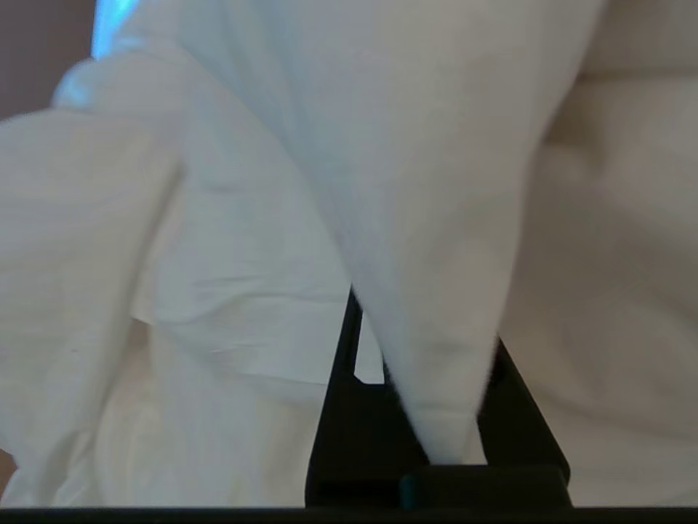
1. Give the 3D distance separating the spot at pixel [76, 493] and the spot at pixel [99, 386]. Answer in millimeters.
~119 millimeters.
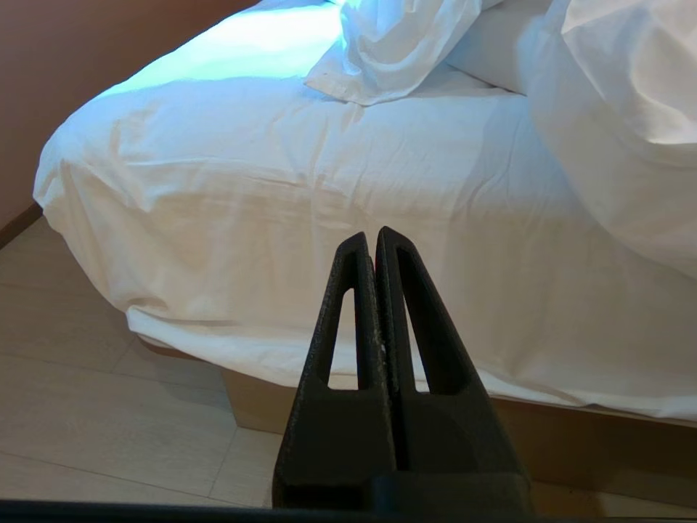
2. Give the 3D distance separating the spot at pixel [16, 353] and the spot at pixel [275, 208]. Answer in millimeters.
~850 millimeters.
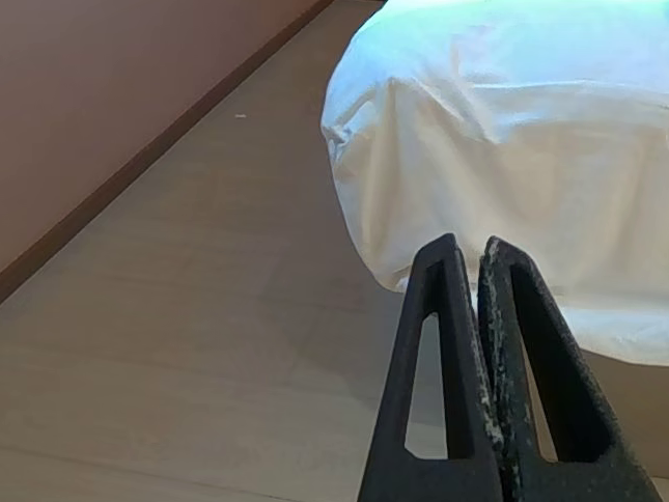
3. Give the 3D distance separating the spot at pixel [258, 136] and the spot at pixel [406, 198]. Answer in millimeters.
~1161 millimeters.
